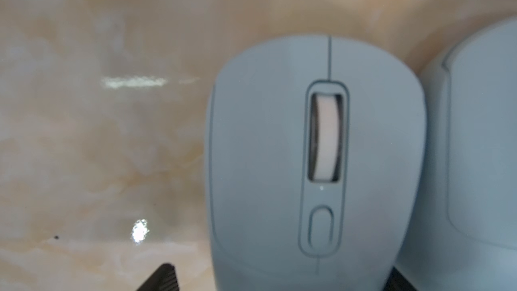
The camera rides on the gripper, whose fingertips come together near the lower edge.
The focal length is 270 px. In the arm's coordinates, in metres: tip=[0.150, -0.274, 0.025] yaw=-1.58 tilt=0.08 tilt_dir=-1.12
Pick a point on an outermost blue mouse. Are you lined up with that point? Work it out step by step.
Outermost blue mouse: pixel (313, 183)
Where the gripper would land: (278, 281)
Gap right in the image ≈ 0.008 m
Gap up in the image ≈ 0.047 m
Image right, in the arm's axes = (cos(yaw), sin(yaw)) = (cos(-1.58), sin(-1.58)) = (-0.009, -1.000)
Image up, in the arm's axes = (-sin(yaw), cos(yaw)) = (1.000, -0.009)
Move = gap right · image right + gap up · image up = 0.008 · (-0.009, -1.000) + 0.047 · (1.000, -0.009) = (0.047, -0.008) m
Target = tip + move = (0.150, -0.274) + (0.047, -0.008) = (0.197, -0.282) m
Length of the move = √(0.047² + (-0.008)²) = 0.048 m
Lined up (within 0.02 m)? 0.048 ≥ 0.02, so no
